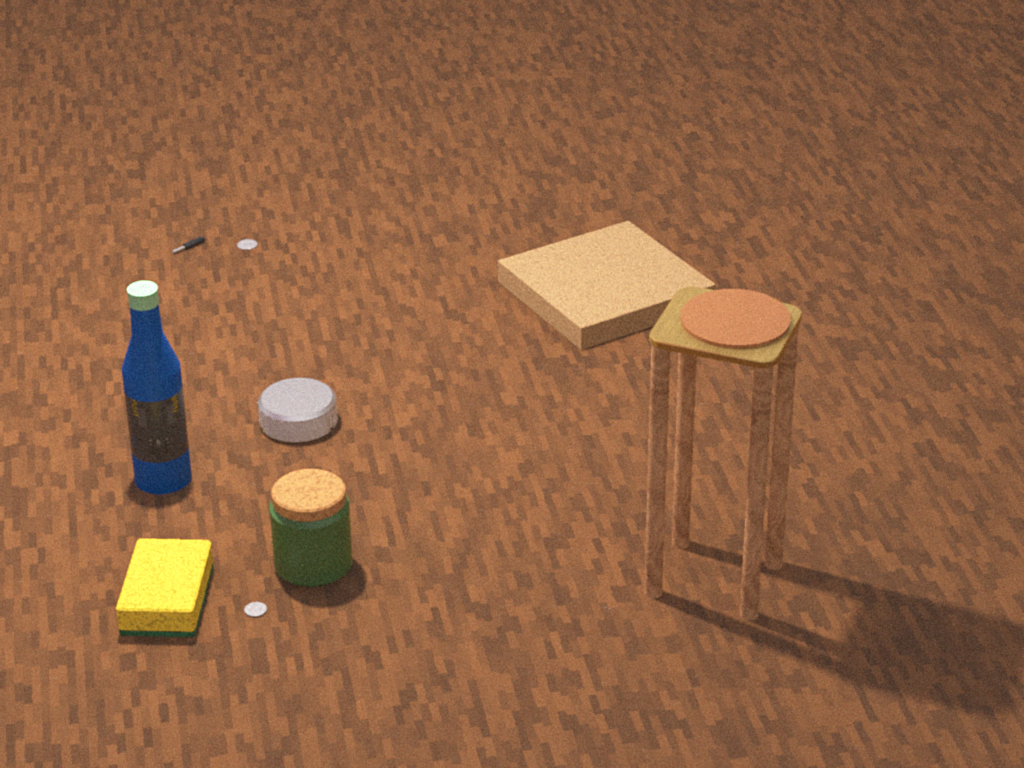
depth of the box at (599, 283) - 2.7 m
depth of the jar at (310, 528) - 2.2 m
depth of the bottle at (154, 399) - 2.3 m
depth of the point at (947, 473) - 2.4 m
depth of the can at (297, 410) - 2.4 m
depth of the point at (691, 319) - 2.1 m
the can at (297, 410) distance from the box at (599, 283) - 0.4 m
distance the point at (691, 319) to the bottle at (154, 399) - 0.6 m
